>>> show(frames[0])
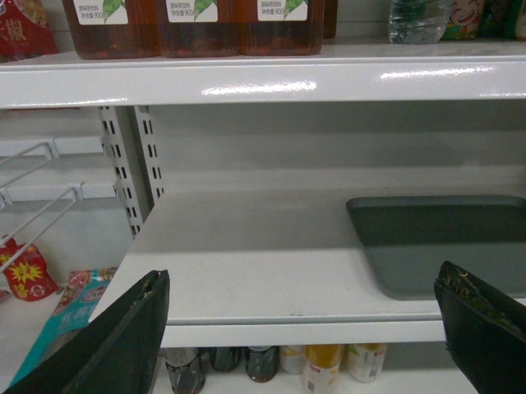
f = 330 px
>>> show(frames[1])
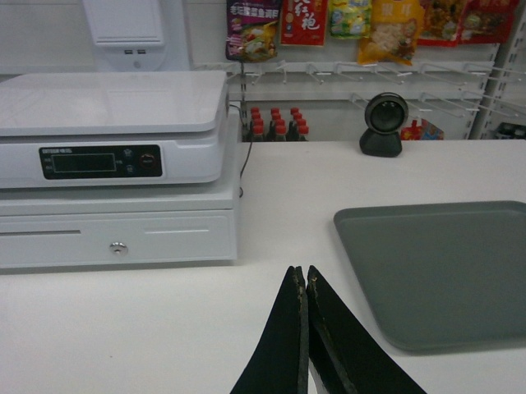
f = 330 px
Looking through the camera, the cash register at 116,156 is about 35.5 cm away.
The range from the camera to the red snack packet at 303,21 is 102.3 cm.
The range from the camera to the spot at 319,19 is 101.9 cm.
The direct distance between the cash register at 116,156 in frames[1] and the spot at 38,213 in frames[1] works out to 12.0 cm.
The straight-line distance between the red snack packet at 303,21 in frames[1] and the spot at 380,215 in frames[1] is 76.6 cm.
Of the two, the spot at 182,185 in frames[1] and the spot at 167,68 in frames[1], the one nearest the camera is the spot at 182,185 in frames[1].
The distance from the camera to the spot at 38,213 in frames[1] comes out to 37.8 cm.
